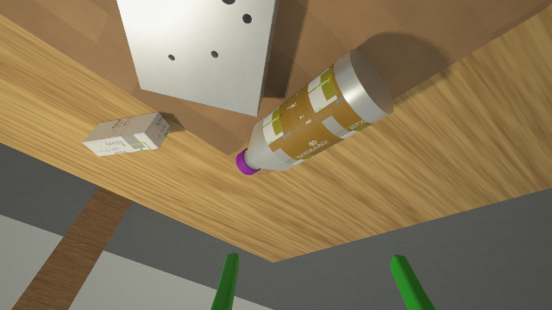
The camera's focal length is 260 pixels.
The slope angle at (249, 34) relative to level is 0°.
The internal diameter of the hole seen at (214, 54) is 0.6 cm.
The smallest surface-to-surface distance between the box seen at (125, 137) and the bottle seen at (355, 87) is 9.1 cm.
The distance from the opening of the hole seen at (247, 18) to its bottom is 1.1 cm.
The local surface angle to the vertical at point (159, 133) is 0°.
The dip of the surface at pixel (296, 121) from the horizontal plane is 44°.
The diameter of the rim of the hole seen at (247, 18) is 0.7 cm.
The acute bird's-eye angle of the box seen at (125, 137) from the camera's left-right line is 18°.
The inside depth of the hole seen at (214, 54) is 0.5 cm.
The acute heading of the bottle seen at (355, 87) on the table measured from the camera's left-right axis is 48°.
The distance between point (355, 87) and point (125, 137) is 25.8 cm.
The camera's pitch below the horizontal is 40°.
